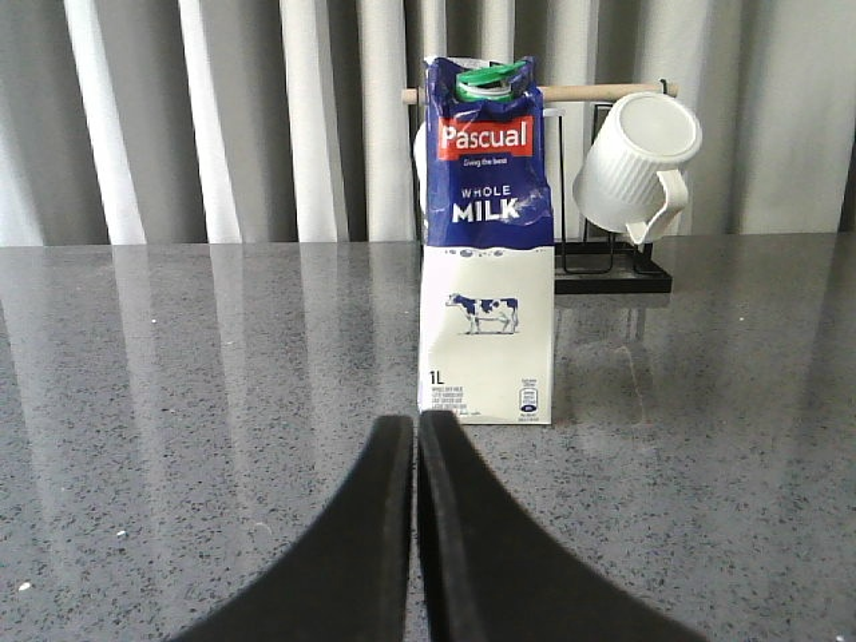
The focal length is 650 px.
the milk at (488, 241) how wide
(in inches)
2.6
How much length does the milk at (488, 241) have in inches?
7.6
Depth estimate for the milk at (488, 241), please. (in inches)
13.0
